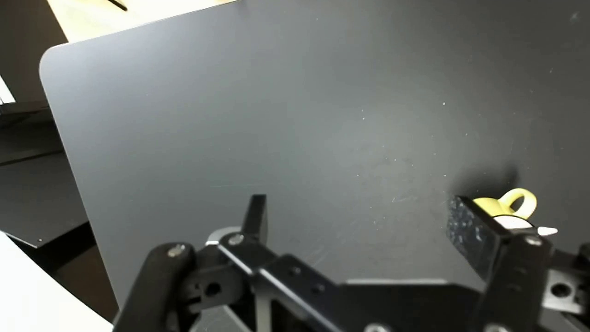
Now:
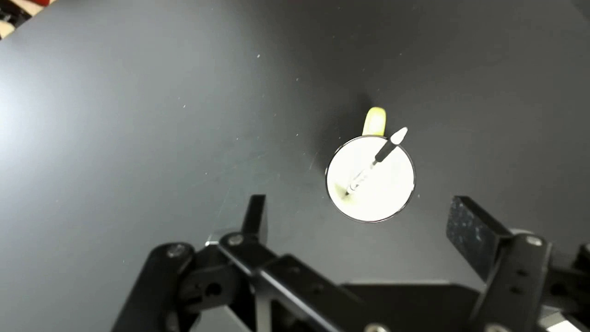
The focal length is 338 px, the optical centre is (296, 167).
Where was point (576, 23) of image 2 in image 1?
out of view
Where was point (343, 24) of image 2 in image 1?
[530, 106]
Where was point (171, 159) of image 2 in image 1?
[335, 154]
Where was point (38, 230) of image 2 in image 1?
[207, 164]
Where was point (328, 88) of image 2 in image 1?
[489, 151]
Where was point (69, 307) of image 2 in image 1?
[210, 227]
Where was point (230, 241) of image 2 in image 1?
on the gripper
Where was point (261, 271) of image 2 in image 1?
on the gripper
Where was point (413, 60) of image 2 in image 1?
[570, 157]
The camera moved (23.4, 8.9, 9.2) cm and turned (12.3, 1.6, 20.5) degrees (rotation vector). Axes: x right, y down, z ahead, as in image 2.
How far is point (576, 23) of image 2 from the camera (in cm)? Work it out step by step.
In image 1: out of view, so can't triangulate
Depth ~ 40.8 cm
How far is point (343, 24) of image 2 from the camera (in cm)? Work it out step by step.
In image 1: (530, 106)
Lens distortion: small
Without the rotation = (530, 106) rotated by (-12.3, -1.6, -20.5) degrees = (486, 106)
Parallax in x = 486 - 343 = 143 px
Pixels from centre = 486 - 296 = 190 px
Depth = (focal length * move right - pixels from centre * move ahead) / parallax = (338 * 23.4 - 190 * 9.2) / 143 = (7909.2 - 1748) / 143 = 6161.2 / 143 = 43.1 cm
